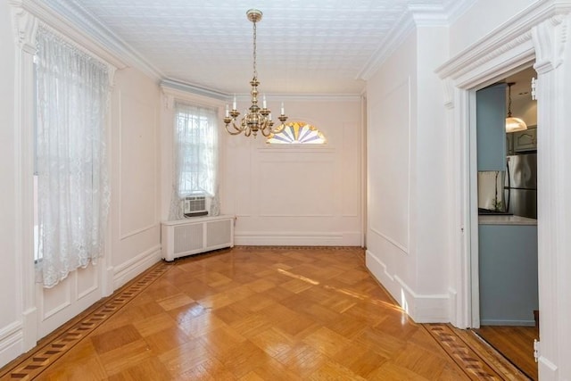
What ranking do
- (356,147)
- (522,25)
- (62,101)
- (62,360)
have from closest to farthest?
(522,25), (62,360), (62,101), (356,147)

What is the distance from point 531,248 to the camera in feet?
8.57

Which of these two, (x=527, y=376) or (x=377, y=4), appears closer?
(x=527, y=376)

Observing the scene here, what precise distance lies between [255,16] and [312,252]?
3.96m

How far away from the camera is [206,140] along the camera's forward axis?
17.3 ft

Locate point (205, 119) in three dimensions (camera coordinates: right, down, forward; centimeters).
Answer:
(-157, -140, 526)

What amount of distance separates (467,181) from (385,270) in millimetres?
1571

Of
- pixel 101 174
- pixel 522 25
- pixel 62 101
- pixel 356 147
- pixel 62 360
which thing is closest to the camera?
pixel 522 25

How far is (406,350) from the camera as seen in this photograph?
2258mm

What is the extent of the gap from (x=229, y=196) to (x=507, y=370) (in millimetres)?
4804

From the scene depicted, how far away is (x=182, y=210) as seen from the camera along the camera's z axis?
16.3 ft

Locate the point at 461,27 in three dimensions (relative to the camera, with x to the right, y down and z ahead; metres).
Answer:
(1.66, -1.54, 2.52)

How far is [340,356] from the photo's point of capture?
2.17 meters

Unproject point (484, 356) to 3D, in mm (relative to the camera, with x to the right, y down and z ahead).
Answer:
(1594, 1332, 2150)

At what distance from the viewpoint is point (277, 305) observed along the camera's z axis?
10.1ft

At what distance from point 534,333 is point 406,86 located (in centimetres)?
271

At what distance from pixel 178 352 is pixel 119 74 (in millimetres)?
3453

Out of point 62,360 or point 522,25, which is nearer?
point 522,25

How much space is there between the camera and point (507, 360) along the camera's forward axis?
2.09 metres

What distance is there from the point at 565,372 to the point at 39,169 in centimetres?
408

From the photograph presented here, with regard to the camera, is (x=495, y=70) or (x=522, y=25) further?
(x=495, y=70)

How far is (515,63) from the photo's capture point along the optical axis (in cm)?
197

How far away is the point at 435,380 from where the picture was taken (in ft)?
6.23
